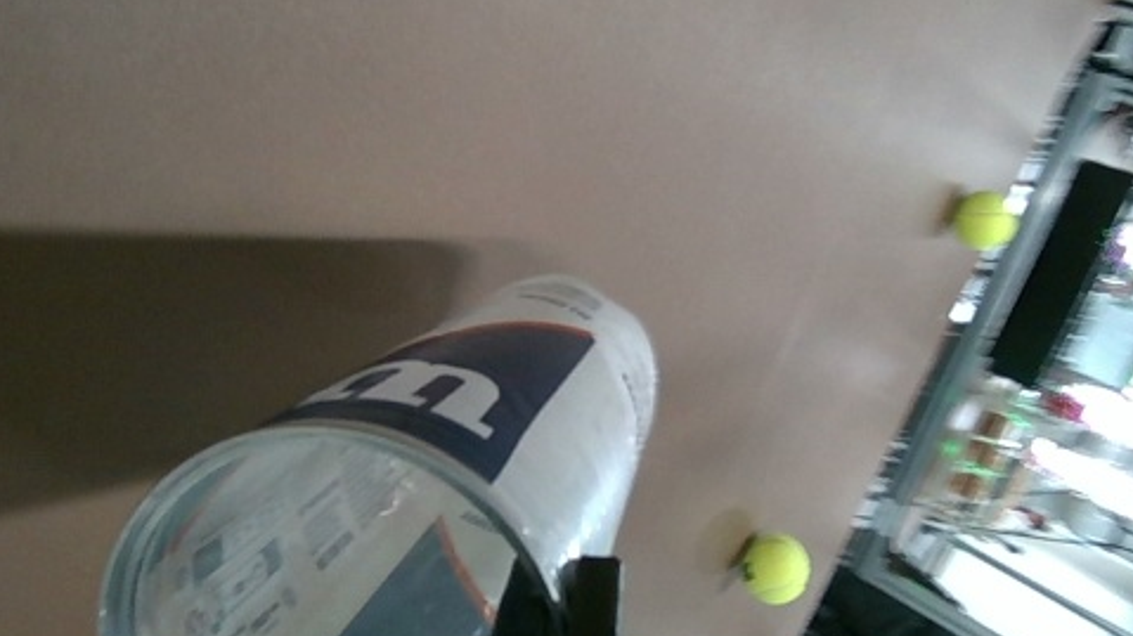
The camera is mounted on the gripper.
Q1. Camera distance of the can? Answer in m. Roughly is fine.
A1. about 0.20 m

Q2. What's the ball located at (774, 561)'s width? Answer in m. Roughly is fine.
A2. about 0.07 m

